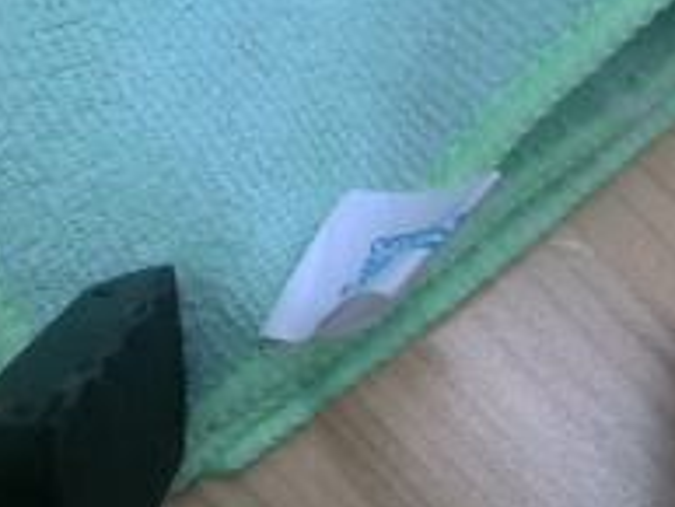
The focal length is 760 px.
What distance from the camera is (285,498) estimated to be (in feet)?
0.336

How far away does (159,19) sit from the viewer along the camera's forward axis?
11.1 cm

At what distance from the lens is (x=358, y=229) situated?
10.4 centimetres

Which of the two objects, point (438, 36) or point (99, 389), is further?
point (438, 36)

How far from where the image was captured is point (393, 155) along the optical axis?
0.108 m

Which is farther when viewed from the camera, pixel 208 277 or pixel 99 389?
pixel 208 277

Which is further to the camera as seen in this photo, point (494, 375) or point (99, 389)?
point (494, 375)

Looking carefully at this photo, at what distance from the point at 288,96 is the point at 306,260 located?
22 mm

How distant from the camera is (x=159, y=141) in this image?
0.337 ft

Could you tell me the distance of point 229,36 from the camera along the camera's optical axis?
107mm

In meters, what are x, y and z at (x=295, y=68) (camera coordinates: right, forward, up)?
(-0.005, 0.103, 0.025)

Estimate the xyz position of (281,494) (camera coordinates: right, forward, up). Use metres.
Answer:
(-0.007, 0.103, -0.033)

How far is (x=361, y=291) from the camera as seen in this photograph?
10.2cm

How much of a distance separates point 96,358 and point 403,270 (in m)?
0.045

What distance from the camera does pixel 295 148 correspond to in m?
0.099

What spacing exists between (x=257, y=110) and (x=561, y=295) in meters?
0.051

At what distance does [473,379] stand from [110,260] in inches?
2.04

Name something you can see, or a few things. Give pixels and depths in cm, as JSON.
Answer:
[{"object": "white label", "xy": [379, 260], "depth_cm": 10.3}]
